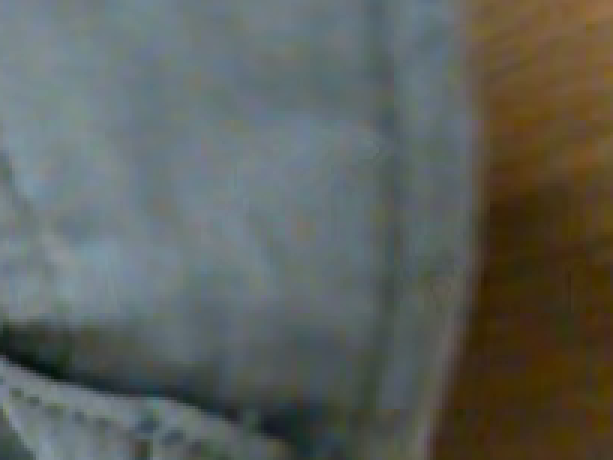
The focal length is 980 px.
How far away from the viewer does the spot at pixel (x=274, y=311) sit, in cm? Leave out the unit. 10.4
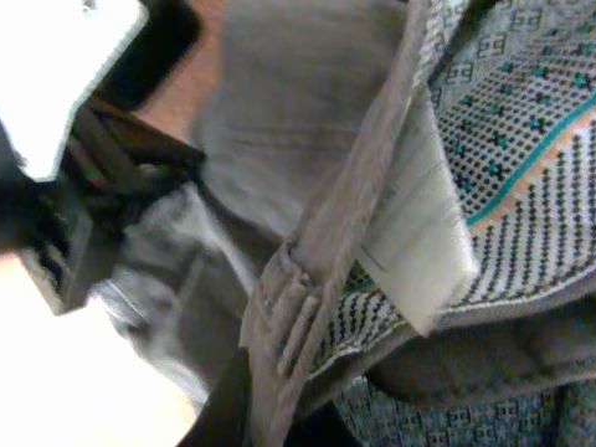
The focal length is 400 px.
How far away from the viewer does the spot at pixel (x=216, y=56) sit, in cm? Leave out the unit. 22.9
